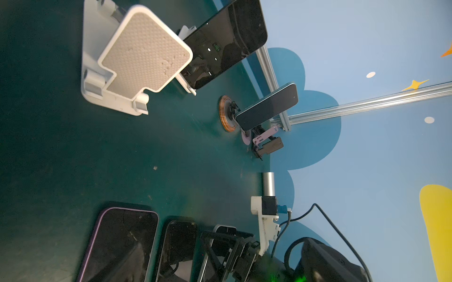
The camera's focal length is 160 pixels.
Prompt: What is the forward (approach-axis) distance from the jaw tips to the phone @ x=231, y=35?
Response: To be level with the phone @ x=231, y=35, the gripper must still advance 21.0 centimeters.

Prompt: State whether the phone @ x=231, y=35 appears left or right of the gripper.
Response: Relative to my fingers, the phone @ x=231, y=35 is on my right.

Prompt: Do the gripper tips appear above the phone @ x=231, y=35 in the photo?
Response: No.

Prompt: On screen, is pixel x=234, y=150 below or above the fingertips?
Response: Pixel x=234, y=150 appears above the fingertips in the image.

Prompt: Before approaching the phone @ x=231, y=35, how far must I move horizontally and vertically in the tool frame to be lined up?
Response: To line the gripper up with the phone @ x=231, y=35 in its own frame, it should move 1.6 centimeters to the right and 13.0 centimeters up.

